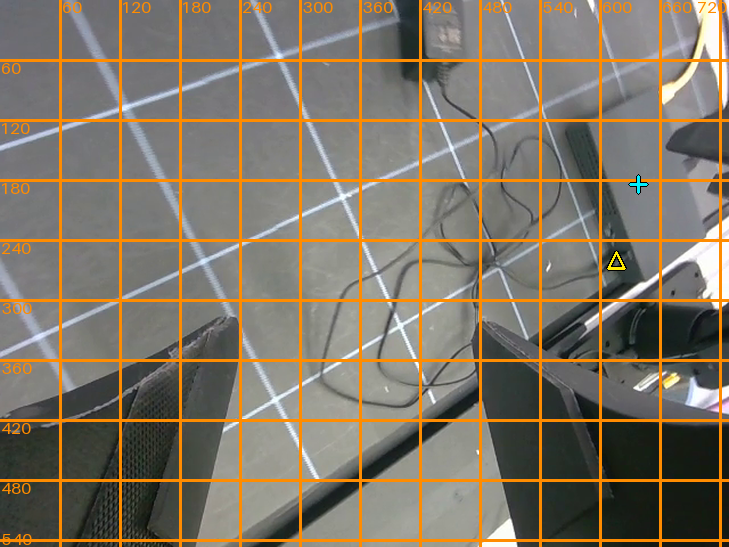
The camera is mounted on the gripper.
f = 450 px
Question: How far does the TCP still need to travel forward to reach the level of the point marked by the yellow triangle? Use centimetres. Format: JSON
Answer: {"answer_cm": 19.4}

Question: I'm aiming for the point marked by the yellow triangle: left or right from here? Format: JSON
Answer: {"answer": "right"}

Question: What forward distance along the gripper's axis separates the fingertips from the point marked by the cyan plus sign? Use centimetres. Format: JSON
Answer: {"answer_cm": 24.1}

